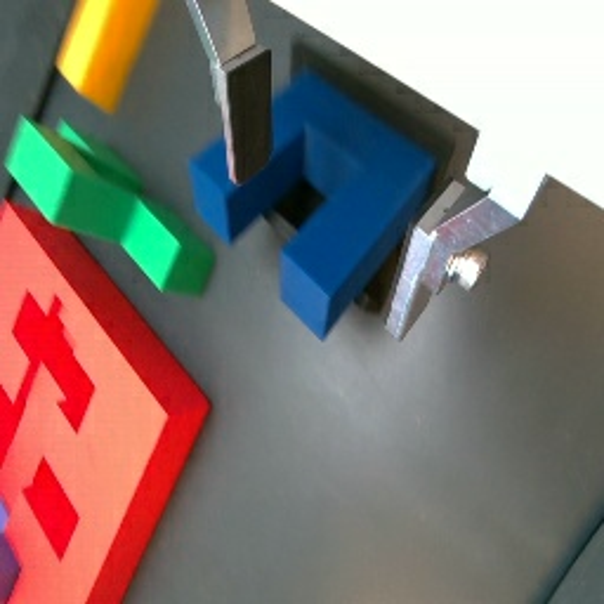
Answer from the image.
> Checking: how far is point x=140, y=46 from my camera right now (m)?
Roughly 0.350 m.
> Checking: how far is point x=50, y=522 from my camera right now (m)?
Roughly 0.300 m.
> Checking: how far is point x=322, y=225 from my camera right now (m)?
Roughly 0.186 m.
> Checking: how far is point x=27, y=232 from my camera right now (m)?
Roughly 0.315 m.
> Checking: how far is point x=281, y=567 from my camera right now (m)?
Roughly 0.270 m.
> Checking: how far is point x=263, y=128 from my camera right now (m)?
Roughly 0.164 m.
